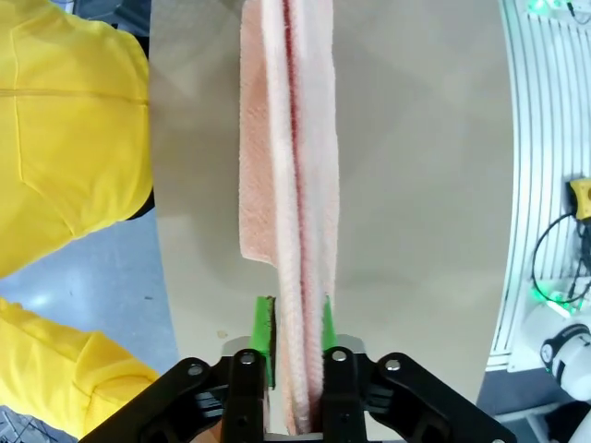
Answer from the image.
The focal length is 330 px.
Depth to the surface at (170, 364), please.
Depth: 1709 millimeters.

How far is the surface at (547, 113) from where the picture was taken?
Around 531 millimeters.

How far away does the surface at (82, 266) sit from the point where this was shot?
Roughly 1665 millimeters.

Where along the depth axis is the surface at (341, 98), counting from the camera?
I'd say 467 millimeters.

